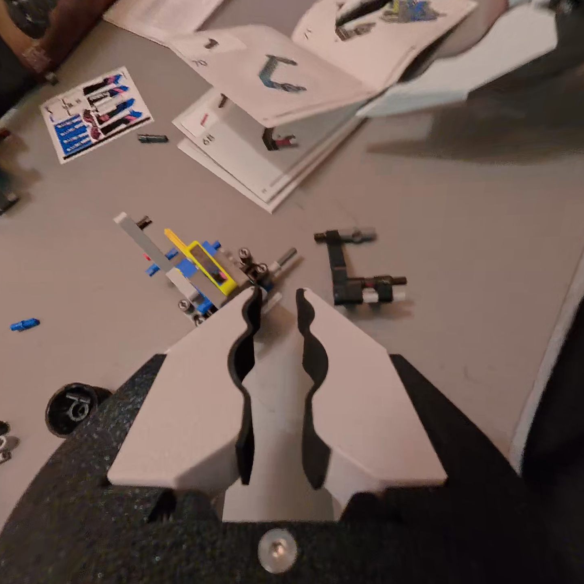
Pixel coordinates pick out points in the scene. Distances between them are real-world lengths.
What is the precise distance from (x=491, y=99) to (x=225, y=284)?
254 millimetres

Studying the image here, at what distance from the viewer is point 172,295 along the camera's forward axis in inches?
8.69

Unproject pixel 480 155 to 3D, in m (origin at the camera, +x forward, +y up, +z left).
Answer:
(0.252, 0.094, -0.133)

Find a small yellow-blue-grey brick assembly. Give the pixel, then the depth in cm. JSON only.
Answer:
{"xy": [203, 269], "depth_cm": 17.4}

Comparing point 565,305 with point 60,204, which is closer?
point 565,305

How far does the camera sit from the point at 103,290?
0.739 ft

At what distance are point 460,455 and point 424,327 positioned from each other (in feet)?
0.469

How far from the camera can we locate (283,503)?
16.5cm

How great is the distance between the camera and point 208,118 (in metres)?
0.284

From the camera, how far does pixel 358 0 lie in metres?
0.206

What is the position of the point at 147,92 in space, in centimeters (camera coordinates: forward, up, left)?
(30.4, 17.2, 12.9)

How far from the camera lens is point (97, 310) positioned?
0.719ft

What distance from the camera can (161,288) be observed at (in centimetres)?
22.3

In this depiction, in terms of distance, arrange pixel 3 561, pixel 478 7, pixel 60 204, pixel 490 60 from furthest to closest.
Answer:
pixel 478 7 > pixel 60 204 > pixel 490 60 > pixel 3 561

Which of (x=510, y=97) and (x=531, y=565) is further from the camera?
(x=510, y=97)

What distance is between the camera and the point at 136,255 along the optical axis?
23.6 cm

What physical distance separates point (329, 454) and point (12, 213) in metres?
0.315

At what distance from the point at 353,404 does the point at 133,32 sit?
41.4 centimetres
